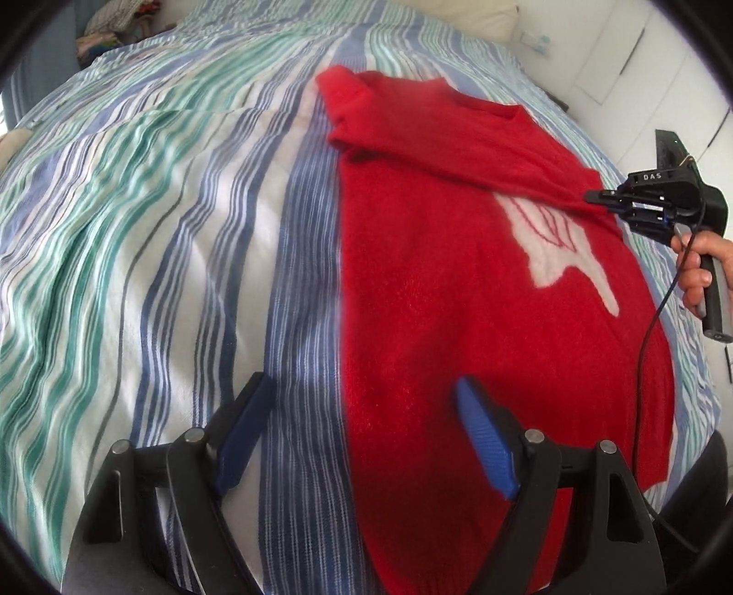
Measure point (560, 431) to the striped bedsheet at pixel (160, 228), straight line. In cm, please. Round it. Number only. 23
Now find how far the red knit sweater at pixel (458, 320) is from point (494, 381). In cm, please. Round it. Number only. 3
If I'm looking through this camera, how far away is the striped bedsheet at pixel (160, 228)? In cm, please. Round it. Number only. 12
